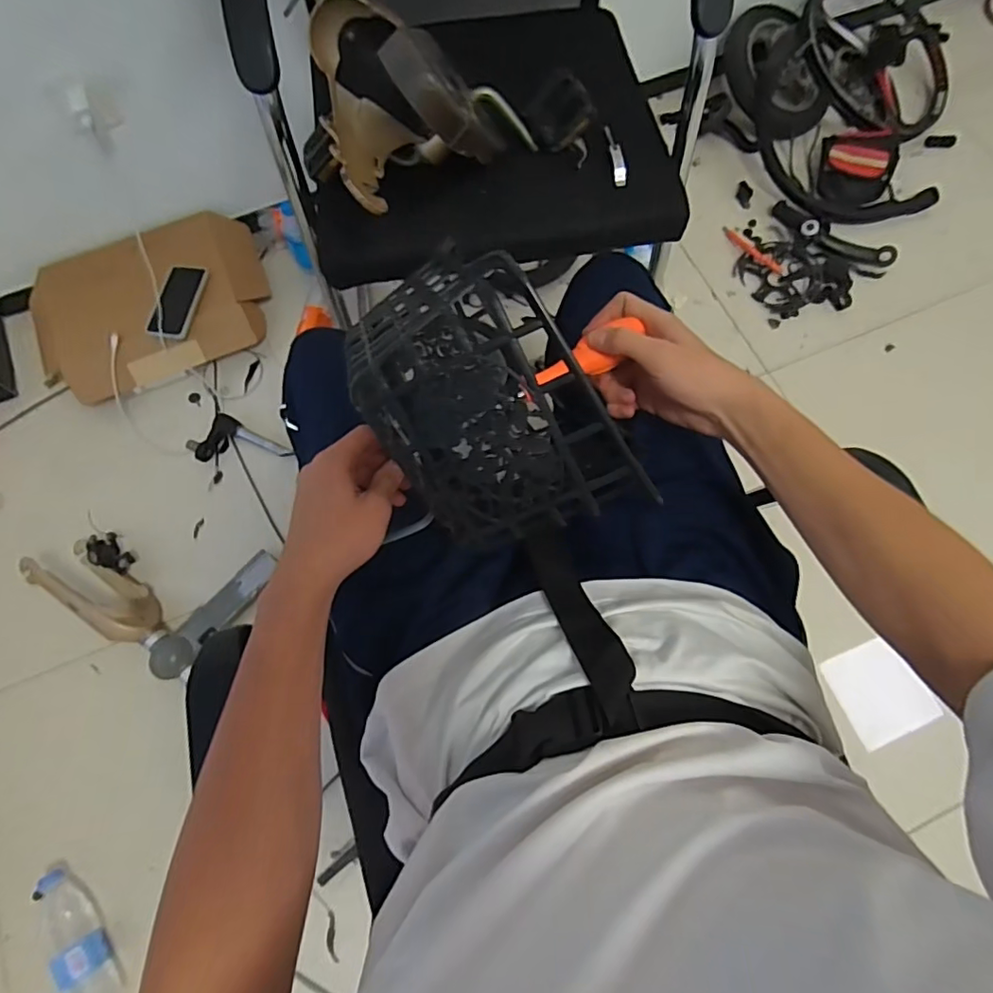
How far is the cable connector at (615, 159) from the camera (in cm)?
73.2
